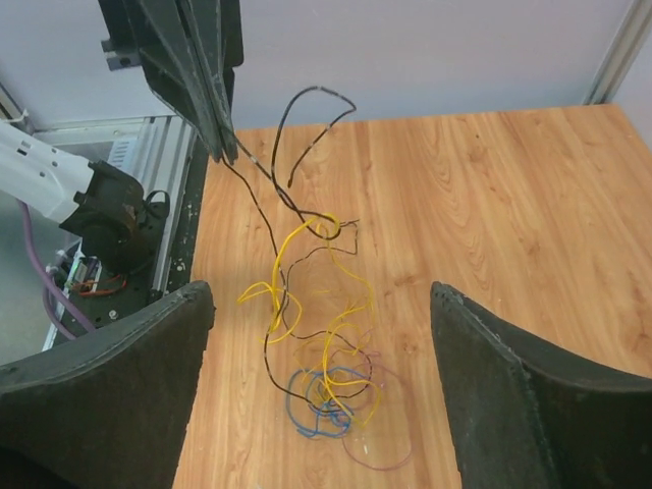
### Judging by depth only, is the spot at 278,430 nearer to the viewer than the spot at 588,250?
yes

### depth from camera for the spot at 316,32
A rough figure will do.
about 66cm

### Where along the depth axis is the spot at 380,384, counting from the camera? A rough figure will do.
about 49cm

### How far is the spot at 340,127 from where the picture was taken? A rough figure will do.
about 74cm

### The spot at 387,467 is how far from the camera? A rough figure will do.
about 44cm

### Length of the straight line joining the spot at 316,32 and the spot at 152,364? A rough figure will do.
about 66cm

